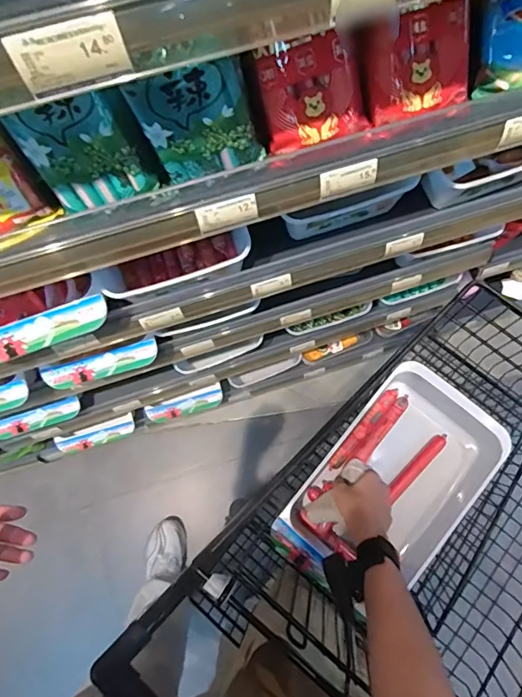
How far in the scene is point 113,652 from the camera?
0.458 m

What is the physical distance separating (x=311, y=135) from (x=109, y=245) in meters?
0.242

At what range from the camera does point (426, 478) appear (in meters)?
0.795

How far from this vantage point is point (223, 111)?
412 millimetres

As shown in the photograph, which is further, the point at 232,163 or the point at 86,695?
the point at 86,695

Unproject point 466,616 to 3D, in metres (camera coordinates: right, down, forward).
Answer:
(0.335, 0.436, 0.749)

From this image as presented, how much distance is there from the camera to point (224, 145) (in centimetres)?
44.6

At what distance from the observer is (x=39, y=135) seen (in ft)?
1.376

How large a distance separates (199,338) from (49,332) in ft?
1.086

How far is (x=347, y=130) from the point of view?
18.87 inches

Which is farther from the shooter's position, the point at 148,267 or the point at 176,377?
the point at 176,377

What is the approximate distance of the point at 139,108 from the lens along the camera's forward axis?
387 millimetres

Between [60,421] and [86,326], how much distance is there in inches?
22.09

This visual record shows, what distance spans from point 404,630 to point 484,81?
0.568m

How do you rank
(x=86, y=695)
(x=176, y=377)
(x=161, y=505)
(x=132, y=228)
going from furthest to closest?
(x=161, y=505) > (x=176, y=377) > (x=86, y=695) > (x=132, y=228)

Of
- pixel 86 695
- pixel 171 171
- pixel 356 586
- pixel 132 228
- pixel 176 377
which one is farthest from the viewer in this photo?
pixel 176 377

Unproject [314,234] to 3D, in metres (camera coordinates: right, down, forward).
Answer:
(0.084, -0.176, 0.729)

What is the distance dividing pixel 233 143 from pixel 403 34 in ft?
0.627

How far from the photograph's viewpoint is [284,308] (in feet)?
3.045

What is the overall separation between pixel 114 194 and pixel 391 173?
30.4cm

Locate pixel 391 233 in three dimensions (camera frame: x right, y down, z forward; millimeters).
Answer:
(208, -182, 741)

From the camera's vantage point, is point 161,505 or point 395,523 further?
point 161,505

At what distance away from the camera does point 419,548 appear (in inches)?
29.52
